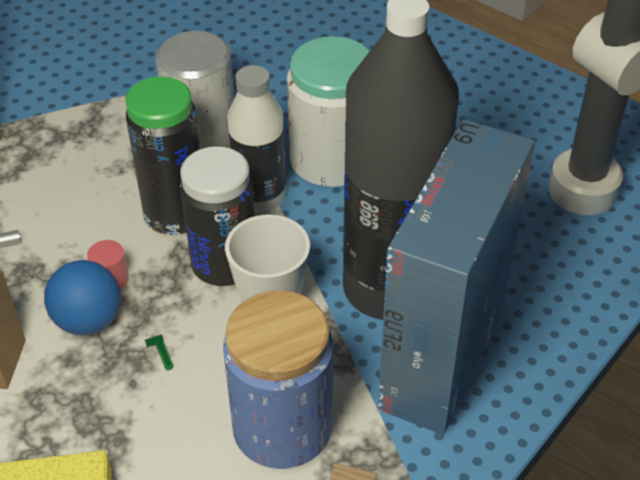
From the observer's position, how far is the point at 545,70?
1223 mm

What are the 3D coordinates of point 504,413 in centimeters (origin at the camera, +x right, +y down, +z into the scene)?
(15.6, 14.6, 91.5)

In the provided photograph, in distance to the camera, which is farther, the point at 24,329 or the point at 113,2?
the point at 113,2

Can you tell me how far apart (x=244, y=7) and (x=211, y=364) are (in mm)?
528

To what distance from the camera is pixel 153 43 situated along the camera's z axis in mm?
1260

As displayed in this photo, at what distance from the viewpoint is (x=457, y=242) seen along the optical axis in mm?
769

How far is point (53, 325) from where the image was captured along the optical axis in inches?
38.59

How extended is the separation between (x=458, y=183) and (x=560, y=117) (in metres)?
0.403

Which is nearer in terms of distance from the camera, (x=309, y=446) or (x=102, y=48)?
(x=309, y=446)

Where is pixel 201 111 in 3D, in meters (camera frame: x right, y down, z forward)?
(-0.118, -0.128, 1.082)

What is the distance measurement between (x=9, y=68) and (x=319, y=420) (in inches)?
24.41

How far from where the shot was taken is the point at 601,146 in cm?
101.7

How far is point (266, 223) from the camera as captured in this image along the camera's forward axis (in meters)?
0.956

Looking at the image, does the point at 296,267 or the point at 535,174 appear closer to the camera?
the point at 296,267

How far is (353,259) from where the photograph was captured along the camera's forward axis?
3.108ft

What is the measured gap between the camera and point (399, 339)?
83.5cm

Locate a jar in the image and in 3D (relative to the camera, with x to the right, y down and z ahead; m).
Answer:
(320, 107), at (0.000, -0.124, 1.016)

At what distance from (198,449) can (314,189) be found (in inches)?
12.49

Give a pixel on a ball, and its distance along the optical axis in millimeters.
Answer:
[82,297], 926 millimeters
